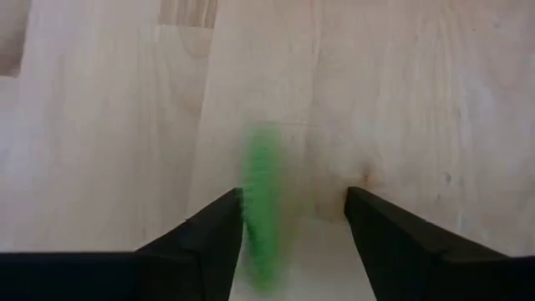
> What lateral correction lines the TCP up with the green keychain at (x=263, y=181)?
left by 13 millimetres
